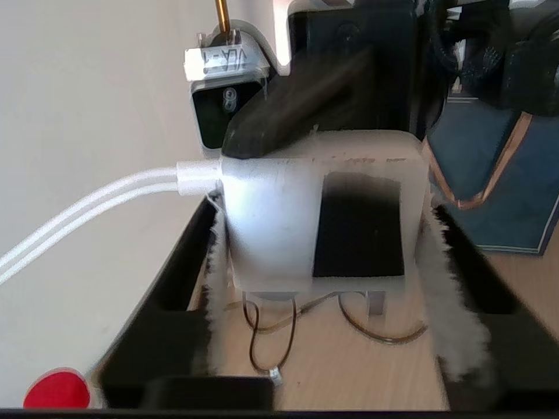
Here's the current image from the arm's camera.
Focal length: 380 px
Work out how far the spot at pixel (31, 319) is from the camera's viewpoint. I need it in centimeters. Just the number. 40.8
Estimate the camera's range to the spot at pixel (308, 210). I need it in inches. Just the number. 4.3
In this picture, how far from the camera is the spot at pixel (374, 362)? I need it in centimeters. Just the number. 49.3
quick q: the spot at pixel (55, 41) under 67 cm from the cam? yes
